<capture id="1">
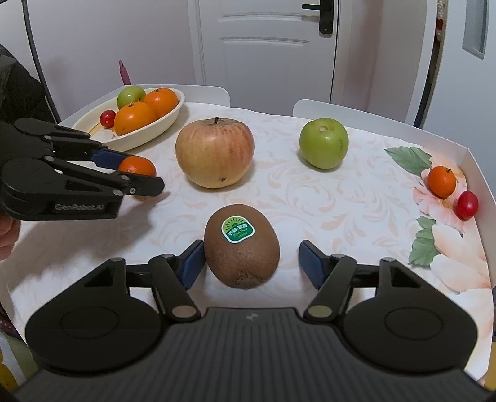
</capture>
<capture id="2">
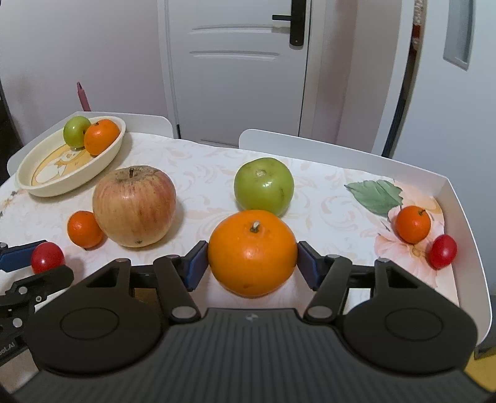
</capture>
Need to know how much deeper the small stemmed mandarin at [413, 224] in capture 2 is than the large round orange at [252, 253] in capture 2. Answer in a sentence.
The difference in camera distance, the small stemmed mandarin at [413, 224] in capture 2 minus the large round orange at [252, 253] in capture 2, is 0.058 m.
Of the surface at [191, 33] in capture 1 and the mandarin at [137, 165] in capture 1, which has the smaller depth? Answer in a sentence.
The nearer to the camera, of the surface at [191, 33] in capture 1 and the mandarin at [137, 165] in capture 1, is the mandarin at [137, 165] in capture 1.
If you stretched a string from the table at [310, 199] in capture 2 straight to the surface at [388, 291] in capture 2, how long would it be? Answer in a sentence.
The vector from the table at [310, 199] in capture 2 to the surface at [388, 291] in capture 2 has a length of 0.176 m.
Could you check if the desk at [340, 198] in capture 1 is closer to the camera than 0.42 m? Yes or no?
Yes
